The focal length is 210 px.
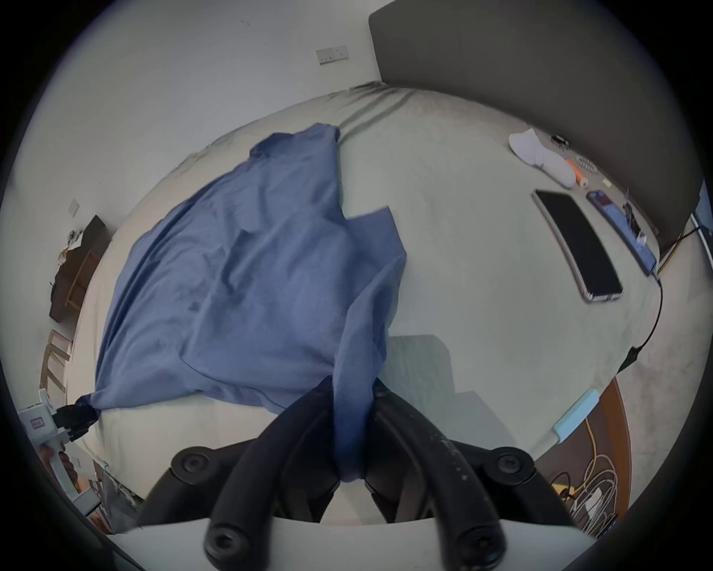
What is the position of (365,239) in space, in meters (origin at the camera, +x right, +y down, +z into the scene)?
(0.009, -0.043, 0.194)

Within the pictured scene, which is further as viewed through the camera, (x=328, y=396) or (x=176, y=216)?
(x=176, y=216)

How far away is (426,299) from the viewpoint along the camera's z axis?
154 millimetres

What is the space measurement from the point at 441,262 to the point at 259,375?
169 mm

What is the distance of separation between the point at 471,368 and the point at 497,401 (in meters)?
0.03

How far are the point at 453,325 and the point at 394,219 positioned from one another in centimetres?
11.9

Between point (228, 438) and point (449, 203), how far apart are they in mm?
313

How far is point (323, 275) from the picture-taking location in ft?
0.54

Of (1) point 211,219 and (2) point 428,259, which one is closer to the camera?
(2) point 428,259

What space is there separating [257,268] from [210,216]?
0.658 feet

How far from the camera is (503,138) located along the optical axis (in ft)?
0.91

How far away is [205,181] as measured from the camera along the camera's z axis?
0.44 metres

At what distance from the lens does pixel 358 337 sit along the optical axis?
12.4cm

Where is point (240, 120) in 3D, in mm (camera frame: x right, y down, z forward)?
(-676, -959, 850)

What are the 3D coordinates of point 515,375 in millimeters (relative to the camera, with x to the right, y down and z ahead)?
(111, 62, 111)

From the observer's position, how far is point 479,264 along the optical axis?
0.16m

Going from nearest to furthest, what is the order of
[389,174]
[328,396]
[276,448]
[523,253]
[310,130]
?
1. [276,448]
2. [328,396]
3. [523,253]
4. [389,174]
5. [310,130]

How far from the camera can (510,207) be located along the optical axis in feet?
0.61

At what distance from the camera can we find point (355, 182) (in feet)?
0.82

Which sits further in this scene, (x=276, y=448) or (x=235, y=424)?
(x=235, y=424)

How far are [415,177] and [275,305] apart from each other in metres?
0.22

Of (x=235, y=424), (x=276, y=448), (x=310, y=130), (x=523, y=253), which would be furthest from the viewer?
(x=310, y=130)

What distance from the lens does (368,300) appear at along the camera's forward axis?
0.475 feet
